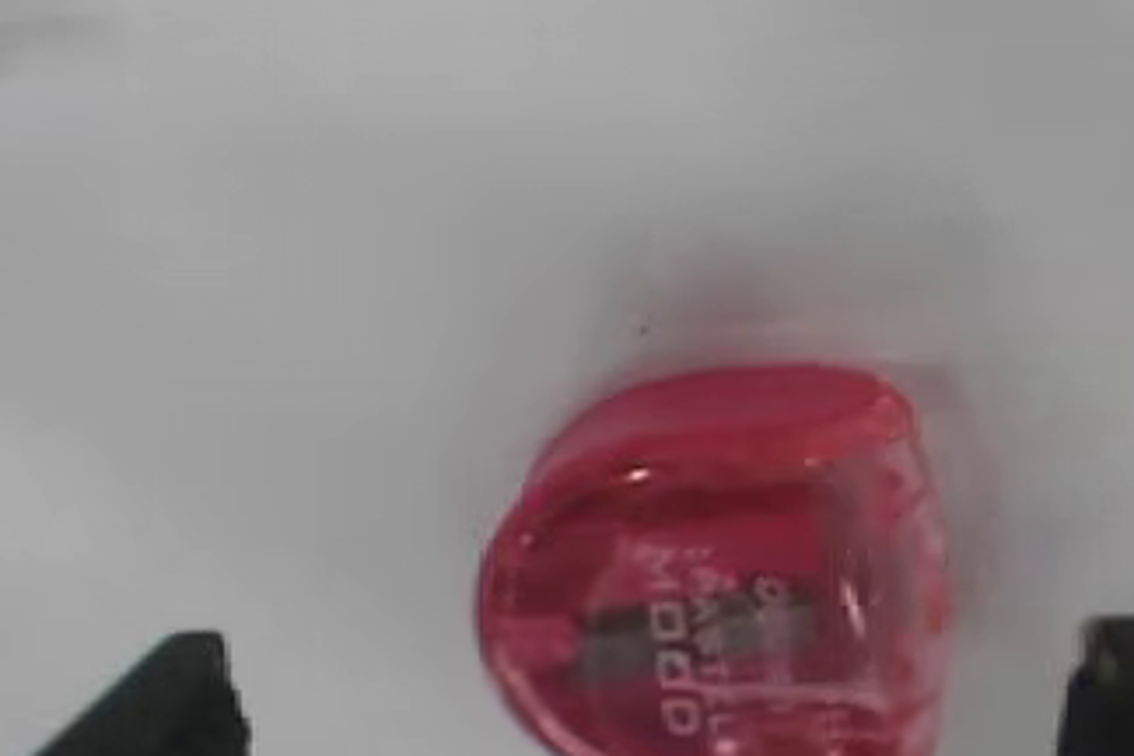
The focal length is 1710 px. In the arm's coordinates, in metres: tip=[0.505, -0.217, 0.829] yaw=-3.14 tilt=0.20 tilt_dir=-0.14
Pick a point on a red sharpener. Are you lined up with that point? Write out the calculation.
Red sharpener: at (722, 579)
Where the gripper would land: (694, 506)
Error right in the image ≈ 0.003 m
Error up in the image ≈ -0.007 m
Image right, in the arm's axes = (cos(yaw), sin(yaw)) = (cos(-3.14), sin(-3.14)) = (-1.000, -0.002)
Image up, in the arm's axes = (-sin(yaw), cos(yaw)) = (0.002, -1.000)
Move = error right × image right + error up × image up = 0.003 × (-1.000, -0.002) + (-0.007) × (0.002, -1.000) = (-0.003, 0.007) m
New position = tip + move = (0.505, -0.217) + (-0.003, 0.007) = (0.502, -0.210) m
Distance to move = √((-0.003)² + 0.007²) = 0.008 m
Lined up (within 0.02 m)? 0.008 < 0.02, so yes
